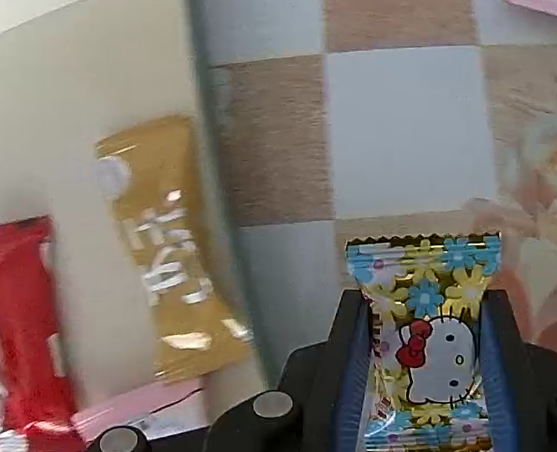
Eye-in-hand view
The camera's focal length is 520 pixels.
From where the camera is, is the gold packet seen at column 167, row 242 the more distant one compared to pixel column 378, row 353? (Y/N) Y.
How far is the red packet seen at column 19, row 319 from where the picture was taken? Around 0.181 m.
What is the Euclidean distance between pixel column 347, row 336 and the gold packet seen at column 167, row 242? Around 0.096 m.
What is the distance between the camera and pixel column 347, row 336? Around 0.098 m.
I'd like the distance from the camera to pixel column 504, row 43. Around 0.179 m.
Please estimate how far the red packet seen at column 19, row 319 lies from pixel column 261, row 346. Around 0.096 m.
